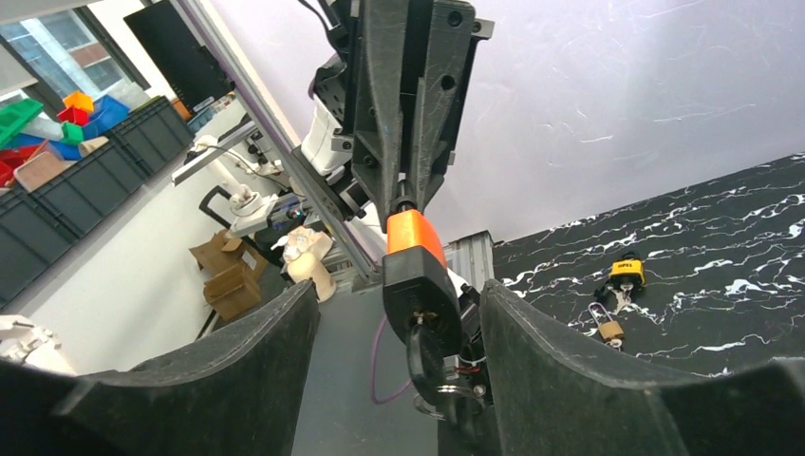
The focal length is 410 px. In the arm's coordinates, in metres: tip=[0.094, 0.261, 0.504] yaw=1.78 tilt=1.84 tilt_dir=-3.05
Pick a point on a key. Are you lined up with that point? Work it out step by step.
Key: pixel (423, 356)
Where the gripper would land if lowered vertically: below the picture
Gap right in the picture ~ 0.011 m
Gap up in the picture ~ -0.032 m (as if seen from straight overhead; perspective puts the point's pixel above the landing spot)
Picture right, in the arm's axes = (cos(yaw), sin(yaw)) = (cos(1.78), sin(1.78)) = (-0.208, 0.978)
Picture up, in the arm's axes = (-sin(yaw), cos(yaw)) = (-0.978, -0.208)
Move = gap right * picture right + gap up * picture up = 0.011 * (-0.208, 0.978) + (-0.032) * (-0.978, -0.208) = (0.029, 0.017) m
New position = tip + move = (0.094, 0.261) + (0.029, 0.017) = (0.123, 0.278) m
Length of the move = sqrt(0.029**2 + 0.017**2) = 0.034 m
Lined up (within 0.02 m)? 0.034 >= 0.02, so no
